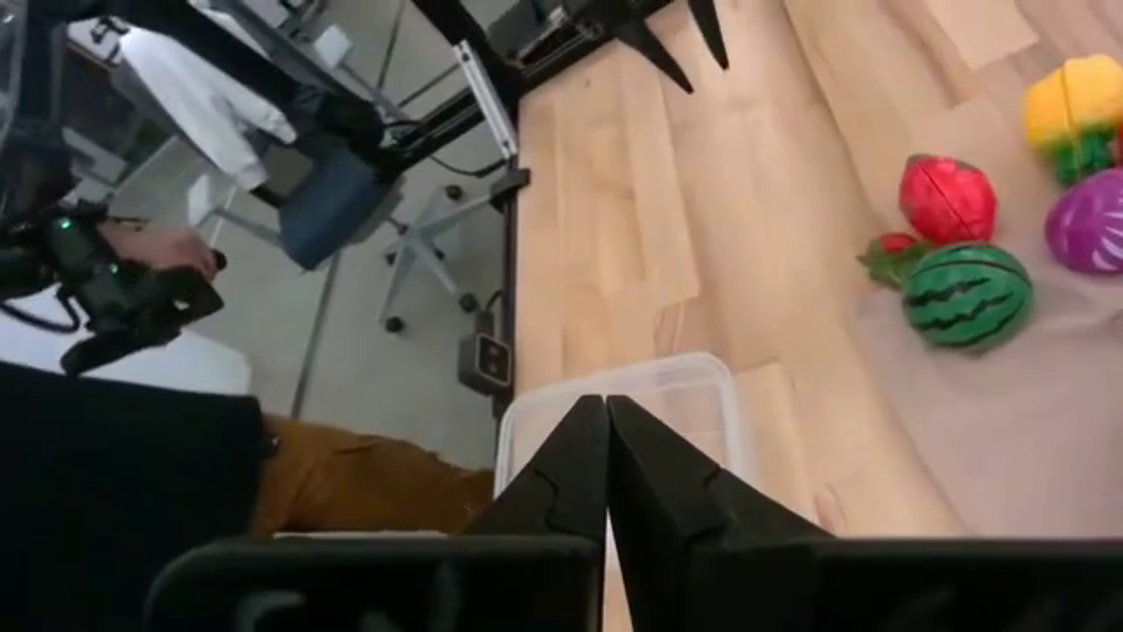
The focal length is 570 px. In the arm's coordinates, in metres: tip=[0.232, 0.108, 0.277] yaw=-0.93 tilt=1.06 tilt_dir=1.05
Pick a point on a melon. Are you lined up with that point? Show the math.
Melon: pixel (965, 294)
Spot straight below the gripper: (882, 588)
Gap right in the picture ≈ 0.086 m
Gap up in the picture ≈ 0.133 m
Picture right, in the arm's axes = (cos(yaw), sin(yaw)) = (cos(-0.93), sin(-0.93)) = (0.598, -0.802)
Picture up, in the arm's axes = (-sin(yaw), cos(yaw)) = (0.802, 0.598)
Move = gap right * picture right + gap up * picture up = 0.086 * (0.598, -0.802) + 0.133 * (0.802, 0.598) = (0.158, 0.011) m
Target = tip + move = (0.232, 0.108) + (0.158, 0.011) = (0.390, 0.119) m
Length of the move = sqrt(0.158^2 + 0.011^2) = 0.158 m
Lined up (within 0.02 m)? 0.158 >= 0.02, so no
